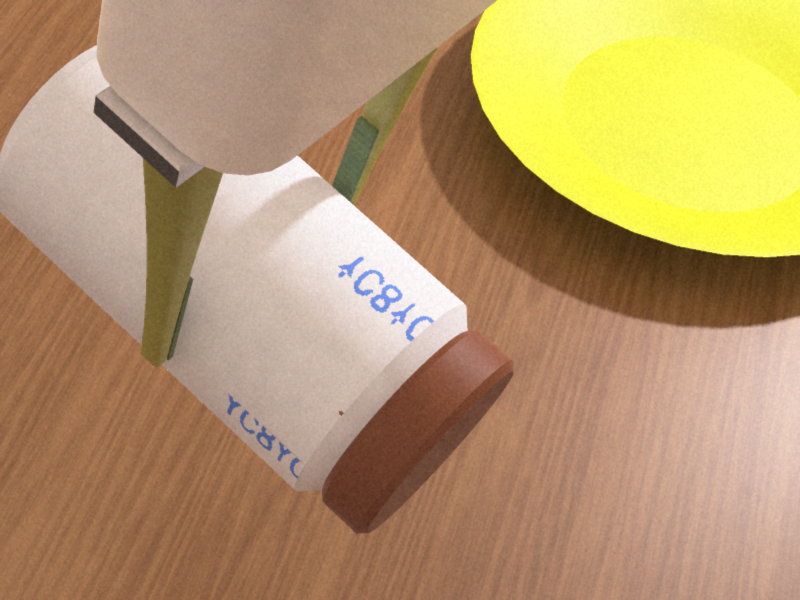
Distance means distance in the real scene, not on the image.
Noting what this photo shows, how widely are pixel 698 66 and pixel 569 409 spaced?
0.20 m

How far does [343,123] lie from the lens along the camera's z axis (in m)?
0.60

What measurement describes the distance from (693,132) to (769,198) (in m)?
0.04

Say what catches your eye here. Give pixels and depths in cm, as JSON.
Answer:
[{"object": "jar", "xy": [266, 306], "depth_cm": 34.9}]

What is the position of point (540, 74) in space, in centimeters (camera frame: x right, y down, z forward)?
(5.8, -9.3, 61.9)

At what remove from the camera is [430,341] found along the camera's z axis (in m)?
0.35

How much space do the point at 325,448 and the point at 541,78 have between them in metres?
0.31

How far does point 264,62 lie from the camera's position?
233 mm

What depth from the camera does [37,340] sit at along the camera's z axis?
50.7cm

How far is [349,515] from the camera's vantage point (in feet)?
1.17

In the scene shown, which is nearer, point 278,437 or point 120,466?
point 278,437

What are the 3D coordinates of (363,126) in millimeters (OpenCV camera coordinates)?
(-9, -42, 367)

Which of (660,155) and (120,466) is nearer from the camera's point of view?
(120,466)

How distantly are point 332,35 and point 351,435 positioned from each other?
13.5cm

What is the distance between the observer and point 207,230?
1.157 feet

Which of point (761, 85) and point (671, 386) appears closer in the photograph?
point (671, 386)

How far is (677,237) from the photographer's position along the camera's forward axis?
21.54 inches

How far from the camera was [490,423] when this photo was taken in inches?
19.95
